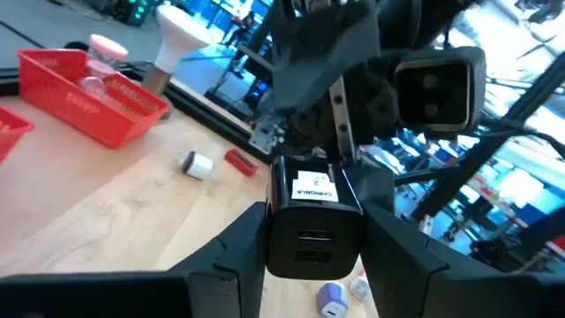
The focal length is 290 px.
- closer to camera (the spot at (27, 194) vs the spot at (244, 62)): The spot at (27, 194)
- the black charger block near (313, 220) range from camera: 3.5 inches
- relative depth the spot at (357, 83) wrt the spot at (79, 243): -2.2 inches
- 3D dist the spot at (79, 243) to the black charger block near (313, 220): 9.6 inches
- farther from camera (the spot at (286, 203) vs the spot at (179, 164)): The spot at (179, 164)
